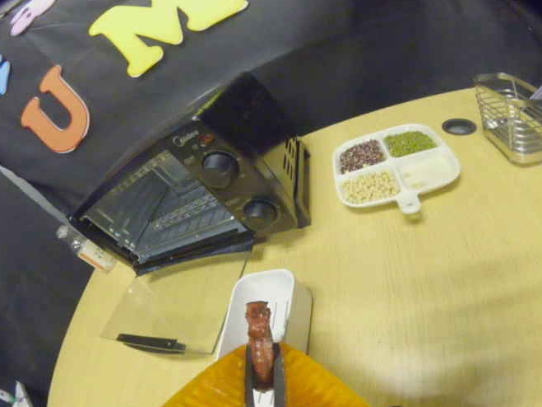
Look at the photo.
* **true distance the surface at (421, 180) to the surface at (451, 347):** 20.7 cm
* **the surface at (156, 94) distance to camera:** 55.3 cm
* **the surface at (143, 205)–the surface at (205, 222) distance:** 18.8 cm
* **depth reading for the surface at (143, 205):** 49.3 cm
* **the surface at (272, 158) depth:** 30.4 cm
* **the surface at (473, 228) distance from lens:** 20.6 cm
